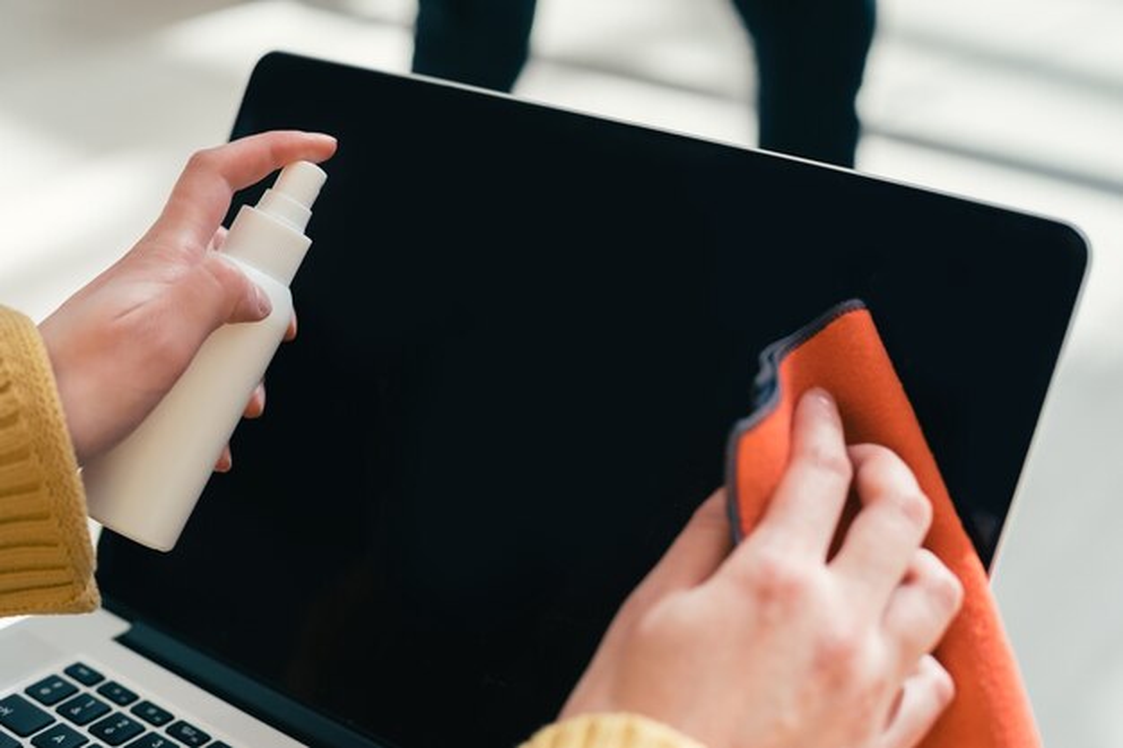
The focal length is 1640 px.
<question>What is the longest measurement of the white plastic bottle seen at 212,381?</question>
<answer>approximately 14.8 cm</answer>
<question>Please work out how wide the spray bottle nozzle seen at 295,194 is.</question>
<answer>approximately 1.6 cm</answer>
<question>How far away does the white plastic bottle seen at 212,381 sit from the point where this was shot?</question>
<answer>approximately 59.0 cm</answer>
